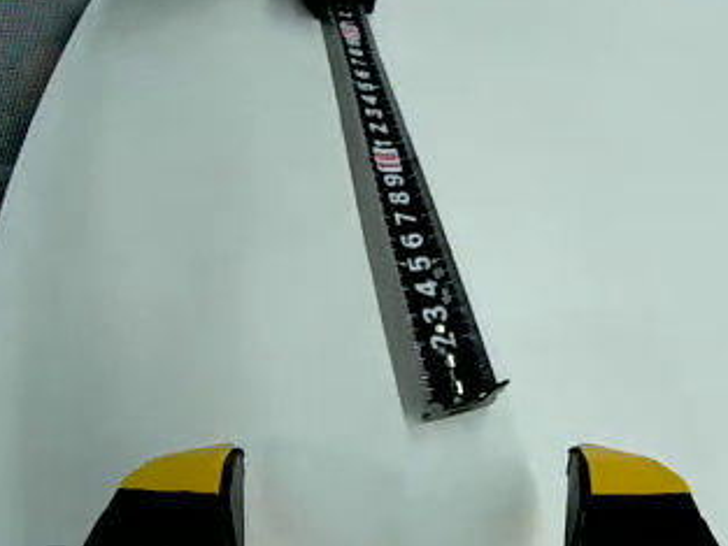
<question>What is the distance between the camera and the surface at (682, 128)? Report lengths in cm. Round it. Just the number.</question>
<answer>22</answer>
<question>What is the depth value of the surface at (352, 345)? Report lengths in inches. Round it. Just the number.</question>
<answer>7</answer>
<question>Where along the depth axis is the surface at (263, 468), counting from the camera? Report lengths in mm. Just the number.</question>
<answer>145</answer>
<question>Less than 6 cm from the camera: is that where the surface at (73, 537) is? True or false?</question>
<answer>False.</answer>
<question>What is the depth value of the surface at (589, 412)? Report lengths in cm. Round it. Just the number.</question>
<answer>15</answer>
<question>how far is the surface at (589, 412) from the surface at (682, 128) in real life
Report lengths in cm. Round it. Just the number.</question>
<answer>17</answer>
